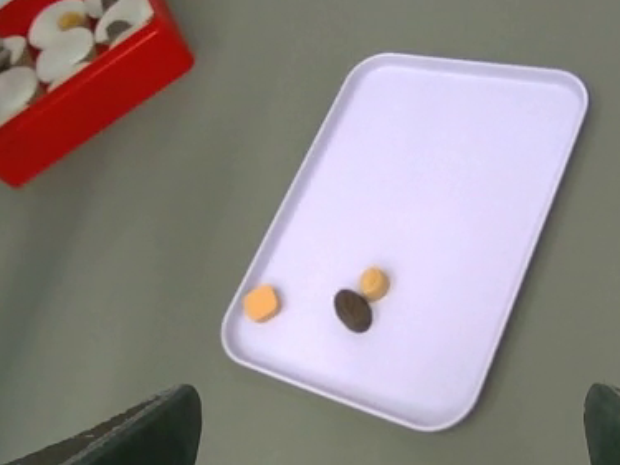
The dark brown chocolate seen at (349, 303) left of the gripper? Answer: Yep
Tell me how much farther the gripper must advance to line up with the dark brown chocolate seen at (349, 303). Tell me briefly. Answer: Roughly 9.2 inches ahead of the tips.
